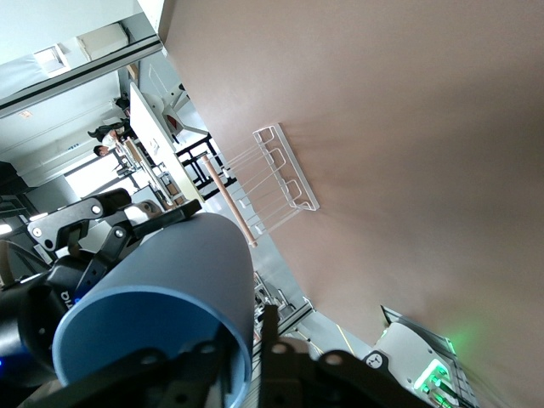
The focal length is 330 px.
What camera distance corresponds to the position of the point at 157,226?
0.687 feet

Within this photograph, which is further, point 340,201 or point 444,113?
point 340,201

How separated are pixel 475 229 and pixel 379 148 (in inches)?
7.02

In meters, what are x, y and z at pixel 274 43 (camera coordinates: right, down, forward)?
(0.001, -0.289, 0.586)

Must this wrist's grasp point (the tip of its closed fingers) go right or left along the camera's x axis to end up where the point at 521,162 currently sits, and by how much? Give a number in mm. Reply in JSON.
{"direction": "right", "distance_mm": 271}

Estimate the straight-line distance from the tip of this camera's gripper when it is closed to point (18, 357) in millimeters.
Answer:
169

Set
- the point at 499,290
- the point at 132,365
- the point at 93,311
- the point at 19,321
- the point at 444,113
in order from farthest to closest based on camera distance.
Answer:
1. the point at 499,290
2. the point at 444,113
3. the point at 19,321
4. the point at 93,311
5. the point at 132,365

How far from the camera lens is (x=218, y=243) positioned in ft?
0.542

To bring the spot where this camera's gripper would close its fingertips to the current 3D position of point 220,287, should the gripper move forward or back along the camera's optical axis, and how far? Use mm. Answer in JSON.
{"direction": "back", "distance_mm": 33}

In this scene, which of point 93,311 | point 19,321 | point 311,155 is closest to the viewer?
point 93,311

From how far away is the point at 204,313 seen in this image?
0.645 ft

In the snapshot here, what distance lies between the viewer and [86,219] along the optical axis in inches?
8.60

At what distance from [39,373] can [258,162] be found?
2.600 feet

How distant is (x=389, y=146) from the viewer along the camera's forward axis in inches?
19.34

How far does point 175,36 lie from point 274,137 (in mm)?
481

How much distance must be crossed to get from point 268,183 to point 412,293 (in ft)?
1.682

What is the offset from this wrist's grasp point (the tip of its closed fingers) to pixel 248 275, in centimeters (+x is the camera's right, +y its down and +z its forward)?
(-0.2, -2.4, 0.1)

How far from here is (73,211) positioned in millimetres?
219

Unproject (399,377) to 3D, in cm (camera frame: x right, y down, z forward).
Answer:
(26.2, 35.9, 67.9)

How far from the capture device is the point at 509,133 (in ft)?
1.107

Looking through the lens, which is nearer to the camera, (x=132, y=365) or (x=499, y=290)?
(x=132, y=365)

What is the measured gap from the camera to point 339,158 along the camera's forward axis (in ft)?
2.024

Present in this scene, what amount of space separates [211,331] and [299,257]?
98.8 centimetres

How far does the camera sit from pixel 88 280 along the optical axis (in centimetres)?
22.1

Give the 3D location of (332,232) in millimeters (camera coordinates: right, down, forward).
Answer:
(145, 67, 819)

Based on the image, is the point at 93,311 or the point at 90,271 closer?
the point at 93,311
